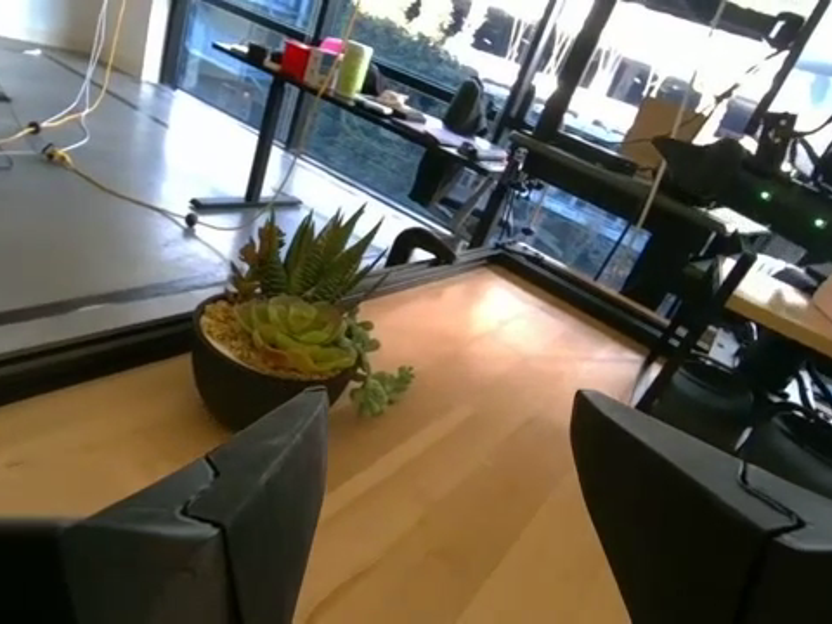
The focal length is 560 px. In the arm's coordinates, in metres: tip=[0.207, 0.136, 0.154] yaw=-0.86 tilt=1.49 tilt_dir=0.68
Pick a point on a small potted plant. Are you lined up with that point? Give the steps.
Small potted plant: at (285, 340)
Where the gripper would land if lowered vertically: below the picture
Gap right in the picture ≈ -0.036 m
Gap up in the picture ≈ 0.175 m
Picture right, in the arm's axes = (cos(yaw), sin(yaw)) = (cos(-0.86), sin(-0.86)) = (0.652, -0.758)
Picture up, in the arm's axes = (-sin(yaw), cos(yaw)) = (0.758, 0.652)
Move = gap right × picture right + gap up × picture up = -0.036 × (0.652, -0.758) + 0.175 × (0.758, 0.652) = (0.109, 0.141) m
Goal = tip + move = (0.207, 0.136) + (0.109, 0.141) = (0.316, 0.277) m
Length of the move = √(0.109² + 0.141²) = 0.178 m
Lined up (within 0.02 m)? 0.178 ≥ 0.02, so no
